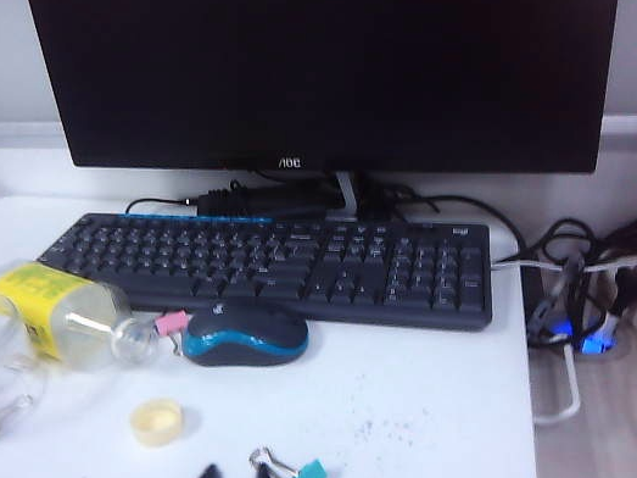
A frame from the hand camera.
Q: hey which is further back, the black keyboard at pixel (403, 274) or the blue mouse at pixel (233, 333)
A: the black keyboard
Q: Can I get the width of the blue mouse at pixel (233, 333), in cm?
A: 4.8 cm
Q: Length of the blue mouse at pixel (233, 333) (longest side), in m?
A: 0.094 m
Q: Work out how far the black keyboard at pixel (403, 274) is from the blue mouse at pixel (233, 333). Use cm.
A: 15.6 cm
